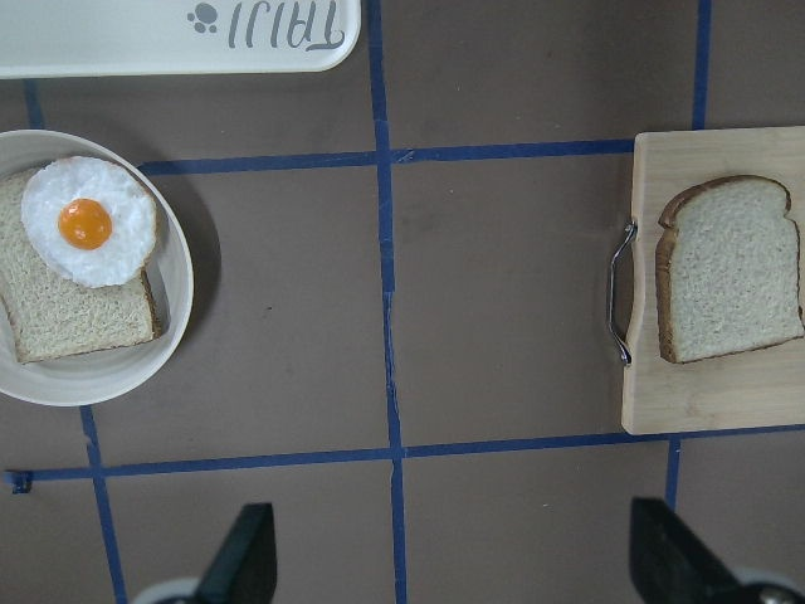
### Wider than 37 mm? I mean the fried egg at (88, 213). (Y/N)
Y

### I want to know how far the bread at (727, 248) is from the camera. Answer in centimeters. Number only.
43.6

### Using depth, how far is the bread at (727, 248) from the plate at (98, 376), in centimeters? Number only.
48.3

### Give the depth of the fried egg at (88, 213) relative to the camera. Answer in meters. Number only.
0.399

